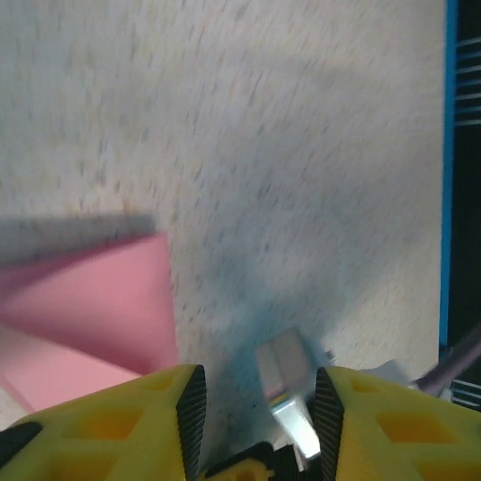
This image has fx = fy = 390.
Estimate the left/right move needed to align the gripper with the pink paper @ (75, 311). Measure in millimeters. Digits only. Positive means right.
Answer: -71
